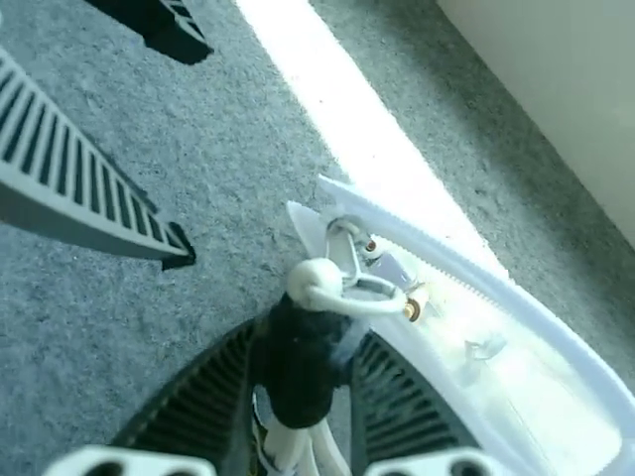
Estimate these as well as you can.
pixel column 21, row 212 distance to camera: 3.2 inches
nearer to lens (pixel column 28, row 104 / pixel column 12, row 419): pixel column 28, row 104
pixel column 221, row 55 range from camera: 13.9 inches
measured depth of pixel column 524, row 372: 12.3 inches
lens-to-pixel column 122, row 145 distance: 11.2 inches
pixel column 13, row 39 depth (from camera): 11.4 inches
